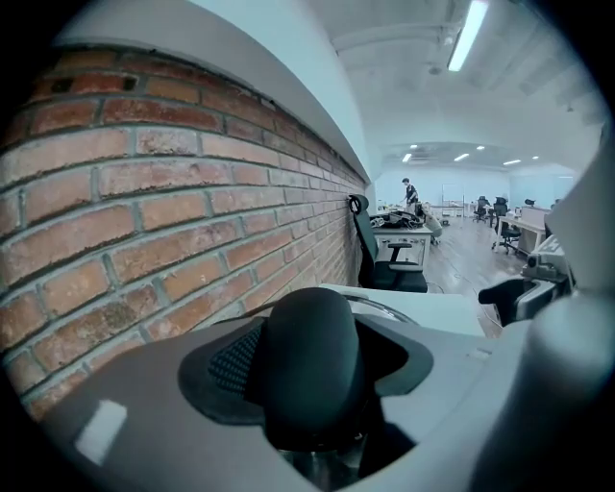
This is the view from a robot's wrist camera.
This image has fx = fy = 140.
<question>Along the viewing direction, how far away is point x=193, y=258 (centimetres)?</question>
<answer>21.0 cm</answer>
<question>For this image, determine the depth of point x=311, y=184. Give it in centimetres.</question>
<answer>59.3 cm</answer>
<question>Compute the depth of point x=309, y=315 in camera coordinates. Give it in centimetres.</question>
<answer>9.6 cm</answer>
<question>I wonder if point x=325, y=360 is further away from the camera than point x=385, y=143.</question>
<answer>no</answer>
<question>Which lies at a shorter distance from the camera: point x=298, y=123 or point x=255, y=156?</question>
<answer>point x=255, y=156</answer>
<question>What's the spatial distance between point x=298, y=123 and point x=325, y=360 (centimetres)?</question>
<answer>70.1 cm</answer>
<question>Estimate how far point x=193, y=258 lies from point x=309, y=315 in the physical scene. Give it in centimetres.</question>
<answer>22.7 cm</answer>
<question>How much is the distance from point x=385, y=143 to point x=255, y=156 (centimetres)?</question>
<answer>286.6 cm</answer>
